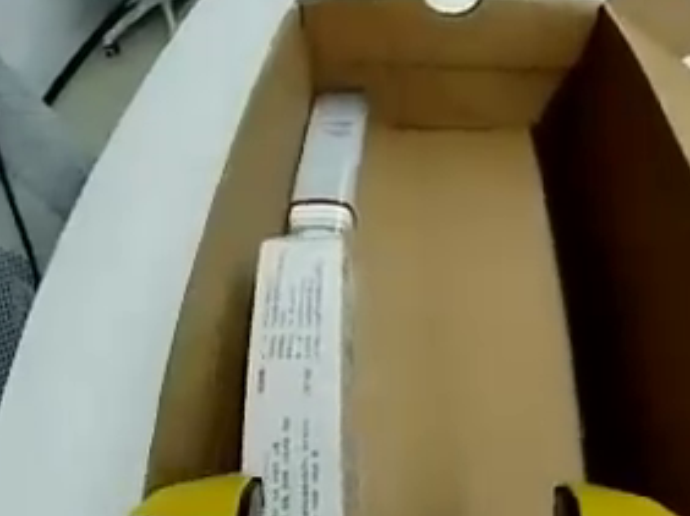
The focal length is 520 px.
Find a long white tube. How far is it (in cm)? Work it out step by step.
Location: (302, 375)
Opposite edges: (248, 358), (348, 360)
Size in the image = sqrt((348 - 248)^2 + (360 - 358)^2) = 100 px
True size ≈ 2.9 cm
Distance = focal length * true size / size in the image = 520 * 2.9 / 100 = 15.1 cm
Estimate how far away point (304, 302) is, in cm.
15.4
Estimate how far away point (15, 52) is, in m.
1.355
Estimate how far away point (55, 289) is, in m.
0.226
